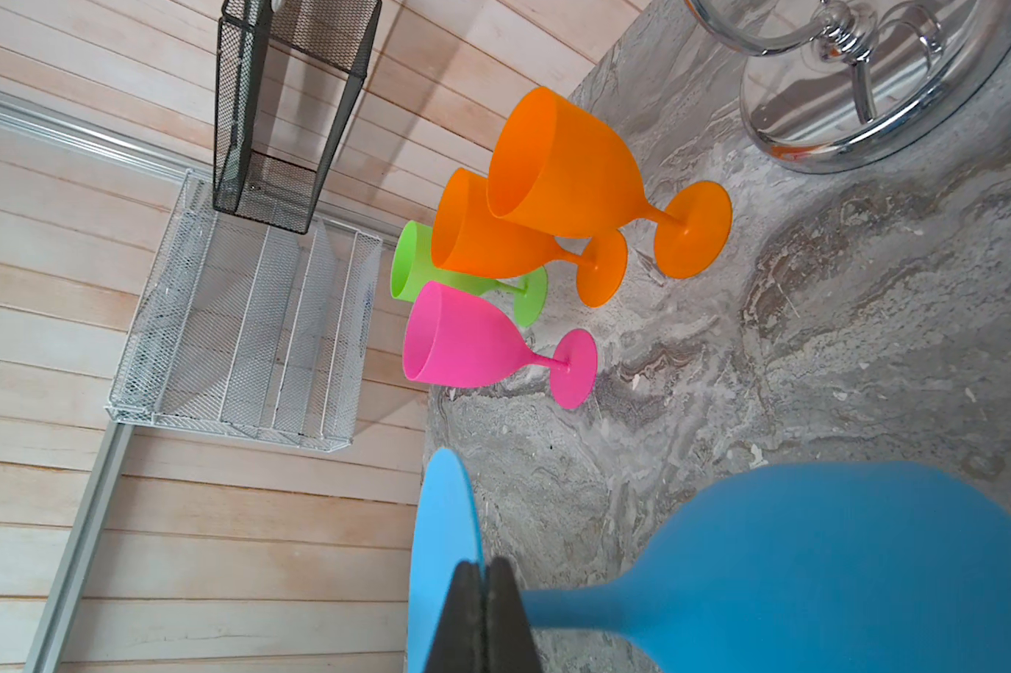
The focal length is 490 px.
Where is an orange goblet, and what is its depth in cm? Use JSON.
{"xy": [565, 177], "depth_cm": 30.0}
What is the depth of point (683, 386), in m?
0.369
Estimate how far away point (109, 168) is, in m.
0.785
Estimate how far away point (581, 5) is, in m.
0.562
